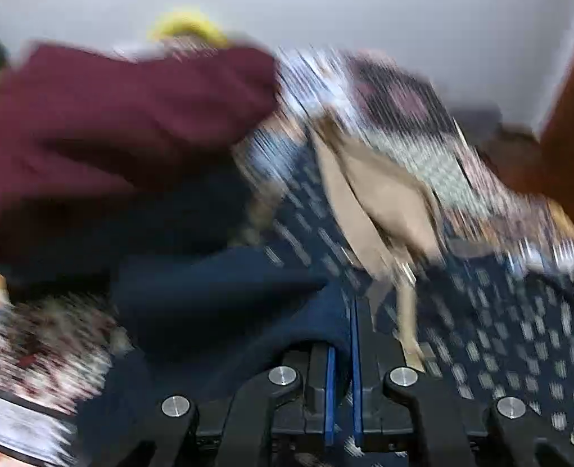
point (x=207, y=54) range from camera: 23.3 cm
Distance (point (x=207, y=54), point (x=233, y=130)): 8.5 cm
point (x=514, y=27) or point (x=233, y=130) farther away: point (x=514, y=27)
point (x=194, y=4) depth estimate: 106.3 cm
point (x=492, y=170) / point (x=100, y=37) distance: 190.4 cm
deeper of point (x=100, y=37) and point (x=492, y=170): point (x=492, y=170)
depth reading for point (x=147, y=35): 110.7 cm
